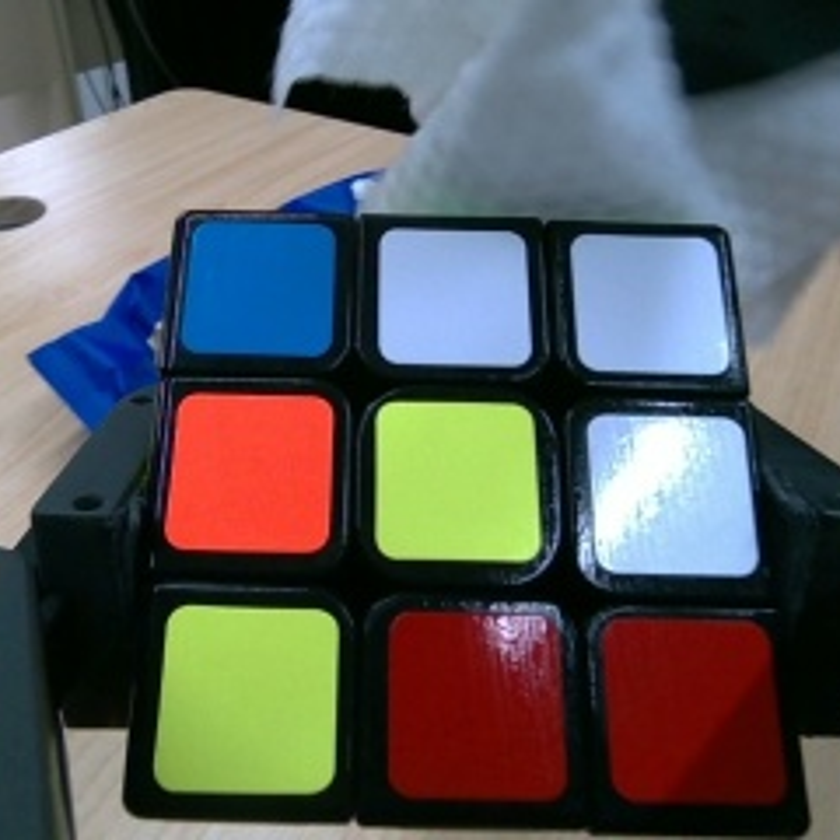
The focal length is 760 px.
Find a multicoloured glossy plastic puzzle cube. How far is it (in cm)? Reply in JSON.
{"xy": [463, 645], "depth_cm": 7.3}
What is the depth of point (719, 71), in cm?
10.4
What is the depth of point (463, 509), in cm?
7.7
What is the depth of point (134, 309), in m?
0.301
